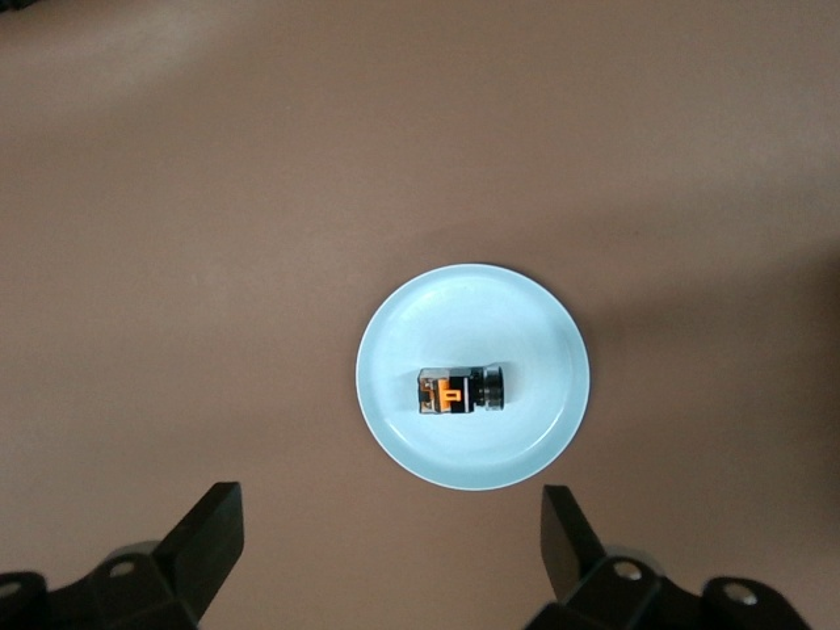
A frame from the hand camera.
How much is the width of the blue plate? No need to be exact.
About 19 centimetres.

